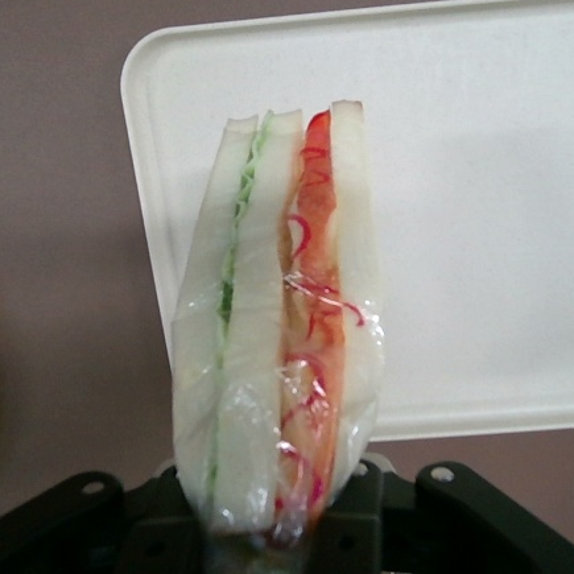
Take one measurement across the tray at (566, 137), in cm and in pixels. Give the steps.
Actual size: about 27.6 cm
Opposite edges: (438, 3), (479, 432)
Size in pixels = sqrt((479 - 438)^2 + (432 - 3)^2) = 431 px
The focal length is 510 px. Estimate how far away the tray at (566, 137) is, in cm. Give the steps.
Depth = focal length * actual size / size in pixels = 510 * 27.6 / 431 = 32.7 cm
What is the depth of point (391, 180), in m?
0.314
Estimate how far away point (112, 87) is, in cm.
30.7
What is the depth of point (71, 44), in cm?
30.1
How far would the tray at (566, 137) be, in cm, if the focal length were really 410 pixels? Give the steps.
Depth = focal length * actual size / size in pixels = 410 * 27.6 / 431 = 26.3 cm
